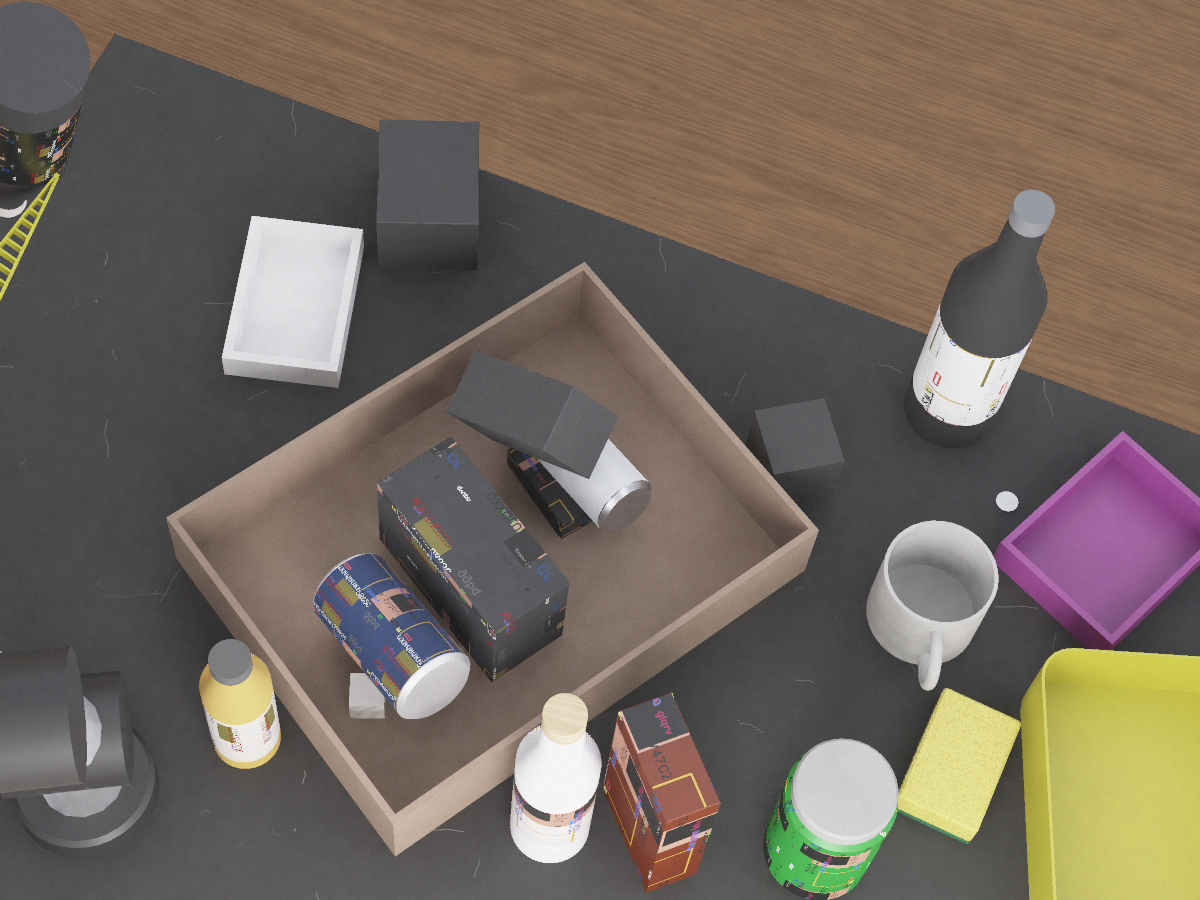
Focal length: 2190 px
Depth estimate for the block seen at (532, 413), please.
[A] 166 centimeters
[B] 371 centimeters
[C] 556 centimeters
[D] 248 centimeters
A
Could you estimate how far the bottle seen at (981, 331) is from the camera?
[A] 166 centimeters
[B] 274 centimeters
A
Distance from camera to point (256, 15): does it exceed 500 centimeters?
[A] Yes
[B] No
B
Distance of the sponge seen at (957, 765) from the lens?
[A] 259 centimeters
[B] 166 centimeters
B
At what distance from the camera does the can seen at (391, 636) appear?
[A] 109 centimeters
[B] 239 centimeters
[C] 354 centimeters
[D] 161 centimeters
D
If I'm looking through this camera, how far away is point (1048, 559)?
[A] 53 centimeters
[B] 97 centimeters
[C] 325 centimeters
[D] 178 centimeters
D
farther from camera: point (1165, 870) or point (1139, 201)?
[A] point (1165, 870)
[B] point (1139, 201)
B
